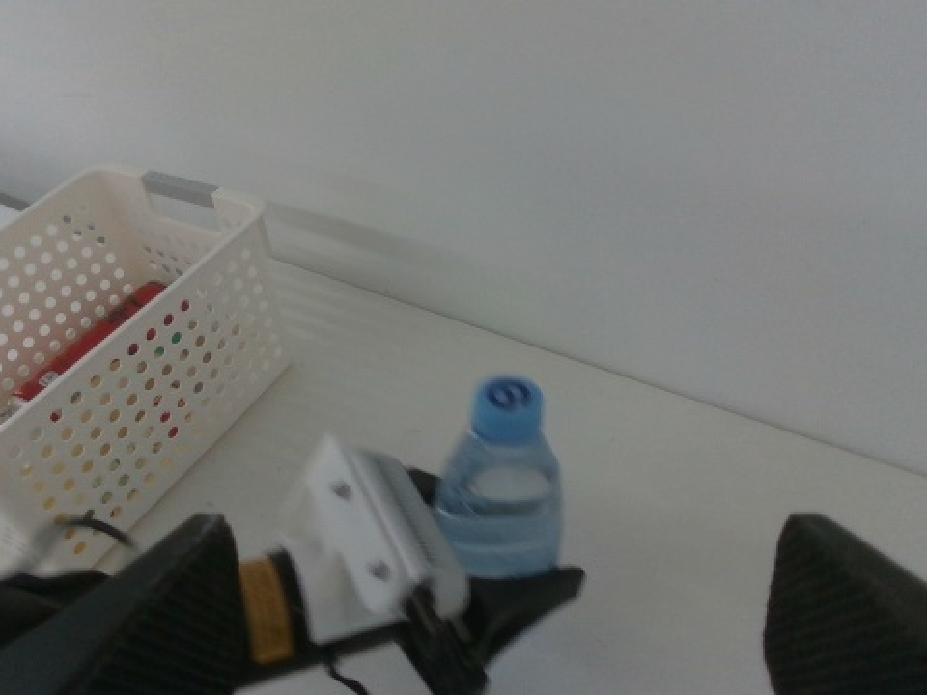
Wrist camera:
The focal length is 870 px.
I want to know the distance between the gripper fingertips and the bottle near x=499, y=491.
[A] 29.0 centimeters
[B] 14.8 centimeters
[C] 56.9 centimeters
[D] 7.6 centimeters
A
